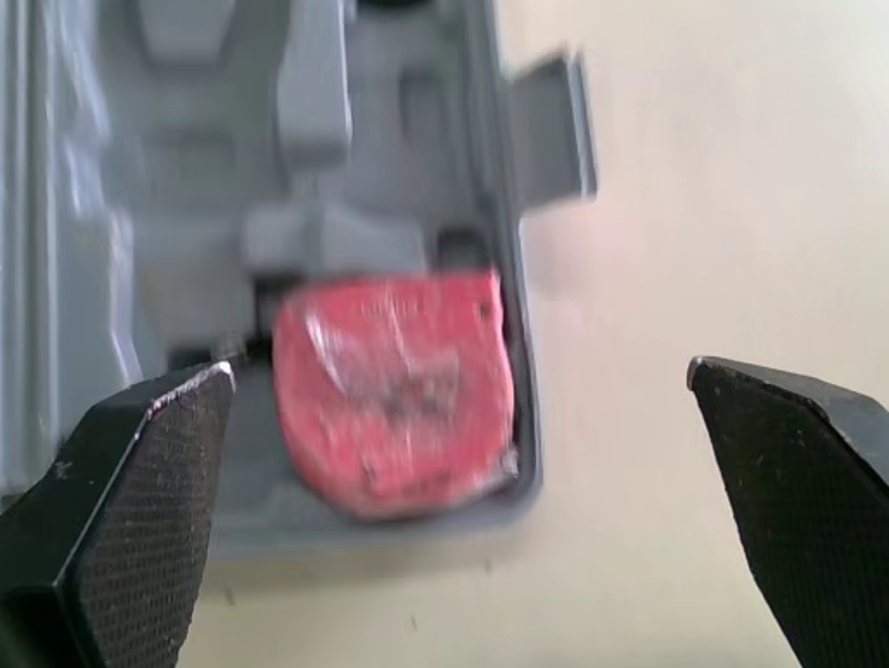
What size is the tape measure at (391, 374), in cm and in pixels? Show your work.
Real size ≈ 5.8 cm
Opposite edges: (379, 276), (410, 514)
Apparent size = √((410 − 379)² + (514 − 276)²) = 240 px
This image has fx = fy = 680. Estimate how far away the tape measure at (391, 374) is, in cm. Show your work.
Depth = focal length × real size / apparent size = 680 × 5.8 / 240 = 16.4 cm
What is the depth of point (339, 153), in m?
0.183
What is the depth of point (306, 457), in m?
0.154
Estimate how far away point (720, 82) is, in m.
0.220
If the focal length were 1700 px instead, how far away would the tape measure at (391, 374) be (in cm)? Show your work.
Depth = focal length × real size / apparent size = 1700 × 5.8 / 240 = 41.1 cm
